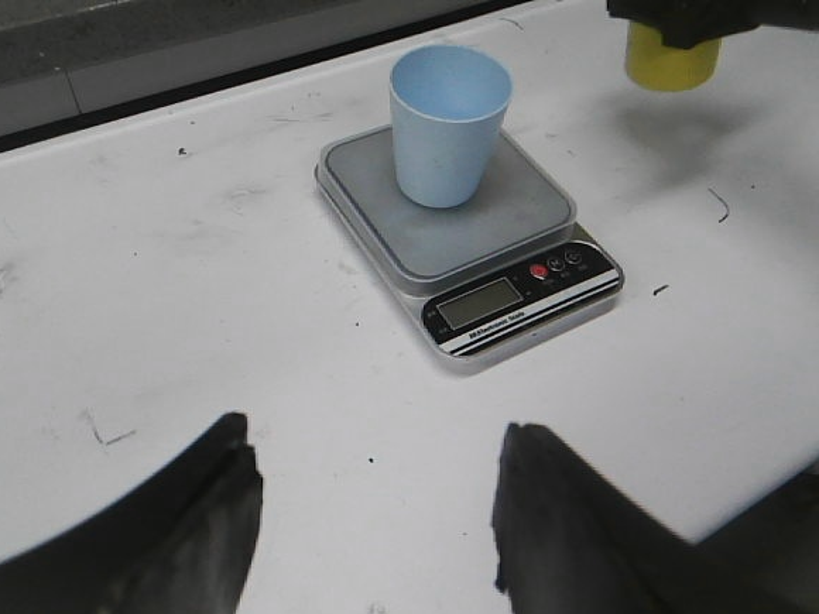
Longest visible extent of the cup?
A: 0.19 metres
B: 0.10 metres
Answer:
B
